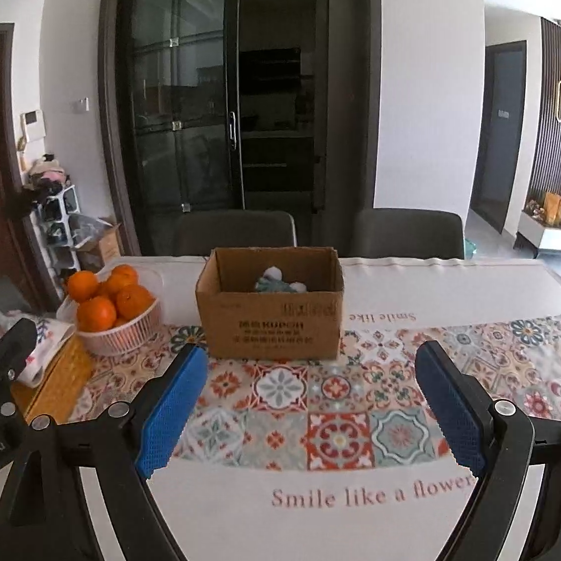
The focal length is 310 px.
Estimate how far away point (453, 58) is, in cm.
121.2
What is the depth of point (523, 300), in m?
0.665
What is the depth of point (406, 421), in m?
0.410
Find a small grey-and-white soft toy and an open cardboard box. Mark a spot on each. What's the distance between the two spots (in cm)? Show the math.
Small grey-and-white soft toy: at (278, 283), depth ≈ 56.5 cm
Open cardboard box: at (271, 313), depth ≈ 46.9 cm
Difference in the image plane ≈ 4.0 cm
Depth difference = 56.5 - 46.9 = 9.6 cm
Straight-line distance = √(difference in the image plane² + depth difference²) = √(4.0² + 9.6²) = 10.4 cm
